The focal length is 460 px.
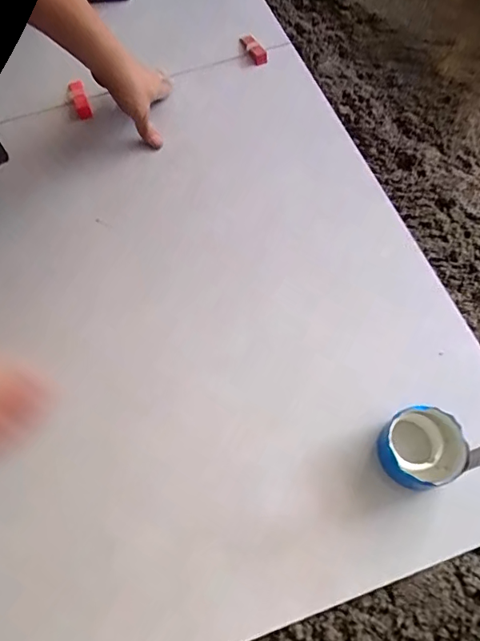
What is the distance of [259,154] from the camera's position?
0.692m

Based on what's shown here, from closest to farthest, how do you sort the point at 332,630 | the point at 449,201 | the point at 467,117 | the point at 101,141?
1. the point at 332,630
2. the point at 449,201
3. the point at 101,141
4. the point at 467,117

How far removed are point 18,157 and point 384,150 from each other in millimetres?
524

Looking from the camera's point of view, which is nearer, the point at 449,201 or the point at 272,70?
the point at 449,201

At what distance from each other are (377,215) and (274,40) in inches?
14.45

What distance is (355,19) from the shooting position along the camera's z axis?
841 mm

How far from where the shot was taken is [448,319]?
1.734 ft

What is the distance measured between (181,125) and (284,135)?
159 mm

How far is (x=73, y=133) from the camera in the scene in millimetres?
690

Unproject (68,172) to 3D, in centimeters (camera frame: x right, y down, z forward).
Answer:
(-25.0, -21.5, 66.8)

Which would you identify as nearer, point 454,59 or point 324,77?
point 324,77

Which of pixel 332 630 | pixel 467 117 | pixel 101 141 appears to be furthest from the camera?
pixel 467 117

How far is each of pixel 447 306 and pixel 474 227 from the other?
0.711ft

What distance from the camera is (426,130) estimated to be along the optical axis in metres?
0.750

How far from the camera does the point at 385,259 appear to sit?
1.869 feet

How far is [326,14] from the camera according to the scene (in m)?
0.854

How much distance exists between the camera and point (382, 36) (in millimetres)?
835

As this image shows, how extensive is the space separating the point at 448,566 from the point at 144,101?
0.633 m

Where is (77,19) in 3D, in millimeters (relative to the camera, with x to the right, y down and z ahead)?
(-177, -327, 500)

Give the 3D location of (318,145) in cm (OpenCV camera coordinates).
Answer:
(11.3, -25.4, 66.7)

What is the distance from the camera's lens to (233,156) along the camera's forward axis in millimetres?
692

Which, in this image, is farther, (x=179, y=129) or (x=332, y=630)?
(x=179, y=129)

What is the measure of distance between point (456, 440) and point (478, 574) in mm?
122
